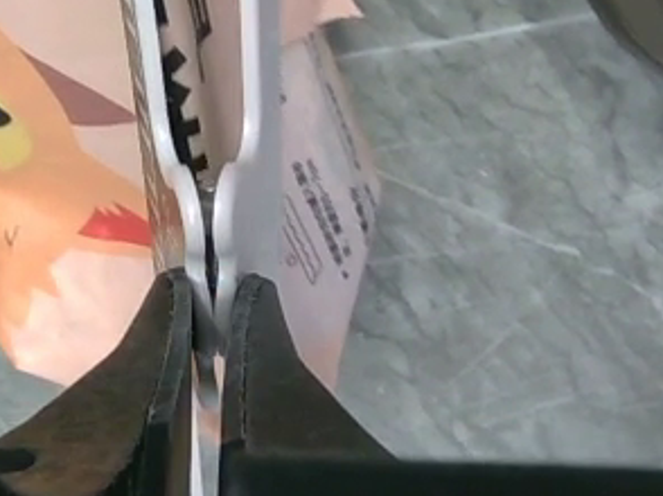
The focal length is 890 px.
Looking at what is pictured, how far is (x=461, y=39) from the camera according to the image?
0.302m

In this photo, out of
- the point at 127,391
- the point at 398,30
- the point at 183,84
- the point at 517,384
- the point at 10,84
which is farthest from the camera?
the point at 517,384

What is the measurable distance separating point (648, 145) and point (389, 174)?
3.58 inches

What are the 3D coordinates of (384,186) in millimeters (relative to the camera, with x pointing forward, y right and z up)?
(317, 18, 22)

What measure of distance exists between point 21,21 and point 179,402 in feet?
0.342

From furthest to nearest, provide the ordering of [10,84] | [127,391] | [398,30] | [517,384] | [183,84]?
[517,384] → [398,30] → [10,84] → [183,84] → [127,391]

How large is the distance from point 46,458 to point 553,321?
28.4cm

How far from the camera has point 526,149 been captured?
0.316 m

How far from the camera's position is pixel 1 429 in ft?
1.107

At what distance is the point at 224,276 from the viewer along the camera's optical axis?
13.5cm

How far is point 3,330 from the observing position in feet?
0.704

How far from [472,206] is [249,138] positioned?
0.188 metres

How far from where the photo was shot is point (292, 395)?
0.094m

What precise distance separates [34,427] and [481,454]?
289 millimetres

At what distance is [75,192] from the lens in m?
0.194

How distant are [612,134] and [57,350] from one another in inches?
8.05

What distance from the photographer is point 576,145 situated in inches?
12.48

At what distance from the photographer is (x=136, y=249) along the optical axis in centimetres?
20.2

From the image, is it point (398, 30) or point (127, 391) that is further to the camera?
point (398, 30)

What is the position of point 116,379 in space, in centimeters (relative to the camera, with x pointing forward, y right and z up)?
(9.7, -2.4, -1.4)

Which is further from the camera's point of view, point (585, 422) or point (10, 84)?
point (585, 422)

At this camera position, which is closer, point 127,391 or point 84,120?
point 127,391

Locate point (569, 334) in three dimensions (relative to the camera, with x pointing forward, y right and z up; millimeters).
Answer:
(340, 87, -31)
